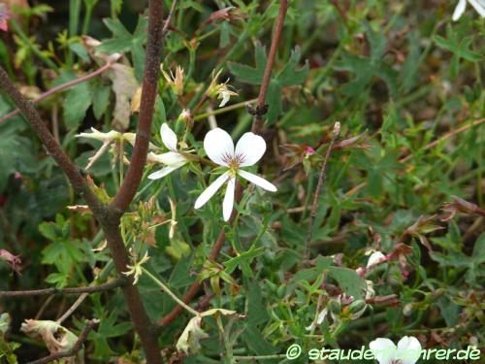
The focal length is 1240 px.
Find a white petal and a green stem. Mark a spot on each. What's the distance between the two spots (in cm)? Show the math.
White petal: at (229, 199), depth: about 46.7 cm
Green stem: at (170, 292), depth: about 48.7 cm
Gap across the image: about 4.4 cm
Depth gap = 48.7 - 46.7 = 2.0 cm
Straight-line distance = sqrt(gap across the image^2 + depth gap^2) = sqrt(4.4^2 + 2.0^2) = 4.8 cm
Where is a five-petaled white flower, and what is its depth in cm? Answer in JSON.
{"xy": [233, 165], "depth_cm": 47.6}
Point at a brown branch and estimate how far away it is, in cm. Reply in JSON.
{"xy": [210, 258], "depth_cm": 50.2}
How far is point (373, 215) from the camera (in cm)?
63.7
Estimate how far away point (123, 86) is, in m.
0.607
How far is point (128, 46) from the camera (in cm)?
59.1
